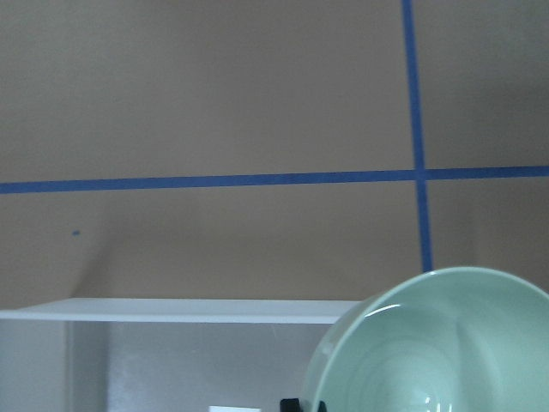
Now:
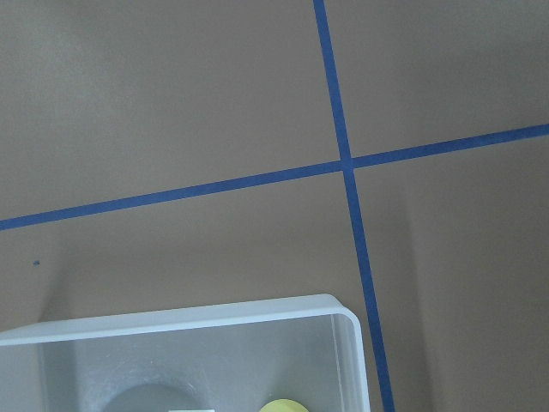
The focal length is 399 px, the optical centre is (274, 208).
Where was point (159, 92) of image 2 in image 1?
[238, 71]
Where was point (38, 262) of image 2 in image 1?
[77, 232]
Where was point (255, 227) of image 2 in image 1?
[321, 224]
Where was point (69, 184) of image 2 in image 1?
[125, 154]
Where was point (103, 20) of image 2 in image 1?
out of view
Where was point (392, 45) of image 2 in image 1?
[477, 63]
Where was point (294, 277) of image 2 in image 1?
[355, 280]
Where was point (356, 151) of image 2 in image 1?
[430, 163]
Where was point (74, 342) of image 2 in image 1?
[110, 324]
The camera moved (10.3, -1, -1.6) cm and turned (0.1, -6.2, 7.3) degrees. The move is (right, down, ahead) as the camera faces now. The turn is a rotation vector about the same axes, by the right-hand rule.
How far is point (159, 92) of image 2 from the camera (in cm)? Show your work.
Same point in image 1: (238, 71)
Lens distortion: small
Without the rotation = (238, 71) rotated by (-0.1, 6.2, -7.3) degrees = (264, 76)
Disparity in x = 264 - 159 = 105 px
Pixels from centre = 264 - 274 = -10 px
Depth = (focal length × move right - pixels from centre × move ahead) / disparity = (399 × 10.3 - (-10) × (-1.6)) / 105 = (4109.7 - 16) / 105 = 4093.7 / 105 = 39.0 cm
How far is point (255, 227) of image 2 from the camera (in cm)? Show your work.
Same point in image 1: (321, 224)
Lens distortion: small
Without the rotation = (321, 224) rotated by (-0.1, 6.2, -7.3) degrees = (367, 216)
Disparity in x = 367 - 255 = 112 px
Pixels from centre = 367 - 274 = 93 px
Depth = (focal length × move right - pixels from centre × move ahead) / disparity = (399 × 10.3 - 93 × (-1.6)) / 112 = (4109.7 - (-148.8)) / 112 = 4258.5 / 112 = 38.0 cm
